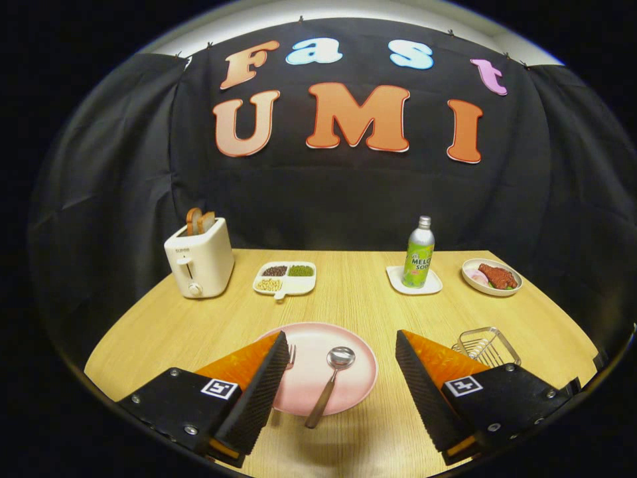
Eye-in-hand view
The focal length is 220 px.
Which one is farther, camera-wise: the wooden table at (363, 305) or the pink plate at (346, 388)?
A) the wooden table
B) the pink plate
A

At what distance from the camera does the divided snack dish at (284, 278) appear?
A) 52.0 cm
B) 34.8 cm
A

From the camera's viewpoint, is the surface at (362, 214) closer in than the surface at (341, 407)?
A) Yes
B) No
B

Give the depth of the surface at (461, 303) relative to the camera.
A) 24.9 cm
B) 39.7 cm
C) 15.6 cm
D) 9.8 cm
B

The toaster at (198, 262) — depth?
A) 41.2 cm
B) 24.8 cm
A

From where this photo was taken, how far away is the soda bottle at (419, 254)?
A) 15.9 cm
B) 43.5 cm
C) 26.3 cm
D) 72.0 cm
B

